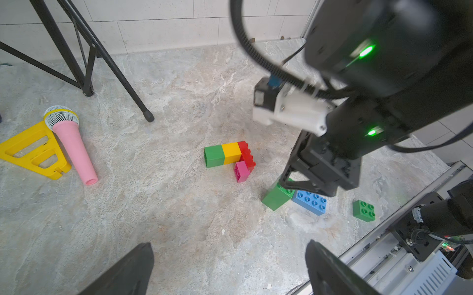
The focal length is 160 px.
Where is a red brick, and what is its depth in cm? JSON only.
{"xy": [246, 153], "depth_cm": 35.6}
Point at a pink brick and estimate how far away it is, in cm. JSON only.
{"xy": [241, 171], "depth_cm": 33.3}
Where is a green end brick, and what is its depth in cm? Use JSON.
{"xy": [213, 156], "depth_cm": 34.0}
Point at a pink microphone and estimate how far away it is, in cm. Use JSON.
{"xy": [74, 148], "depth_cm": 30.9}
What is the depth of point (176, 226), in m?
0.29
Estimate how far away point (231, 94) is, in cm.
48.6
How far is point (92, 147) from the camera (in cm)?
34.2
